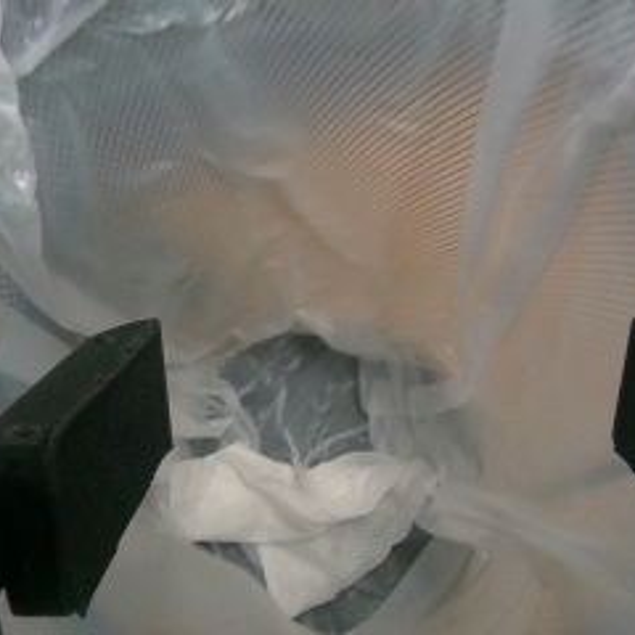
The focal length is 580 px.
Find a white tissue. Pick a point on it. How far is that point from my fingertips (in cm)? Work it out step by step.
Where the fingertips would meet: pixel (385, 350), depth ≈ 11.2 cm
White tissue: pixel (324, 517), depth ≈ 30.1 cm
Forward = object depth - fingertip depth = 30.1 - 11.2 = 18.9 cm
Right of the fingertips ≈ -1.7 cm
Down from the fingertips ≈ 9.8 cm
Total distance = √(forward² + right² + down²) = √(18.9² + (-1.7)² + 9.8²) = 21.4 cm
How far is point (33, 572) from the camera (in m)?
0.069
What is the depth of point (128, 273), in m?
0.241
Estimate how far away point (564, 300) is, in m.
0.211
